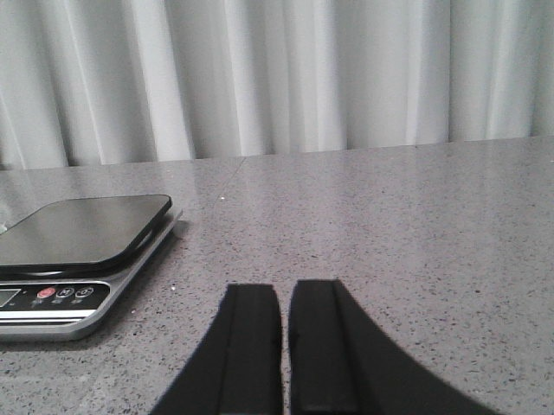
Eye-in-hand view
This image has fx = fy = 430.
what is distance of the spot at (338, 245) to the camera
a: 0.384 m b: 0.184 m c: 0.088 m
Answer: a
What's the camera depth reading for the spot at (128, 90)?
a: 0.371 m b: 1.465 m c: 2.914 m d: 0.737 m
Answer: d
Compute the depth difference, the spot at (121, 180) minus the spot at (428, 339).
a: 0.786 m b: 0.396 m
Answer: b
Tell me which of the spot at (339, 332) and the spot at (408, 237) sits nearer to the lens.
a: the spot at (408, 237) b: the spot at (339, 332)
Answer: b
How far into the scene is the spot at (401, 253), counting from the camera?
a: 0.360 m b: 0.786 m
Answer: a
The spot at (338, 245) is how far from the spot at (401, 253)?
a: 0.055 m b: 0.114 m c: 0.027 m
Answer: a
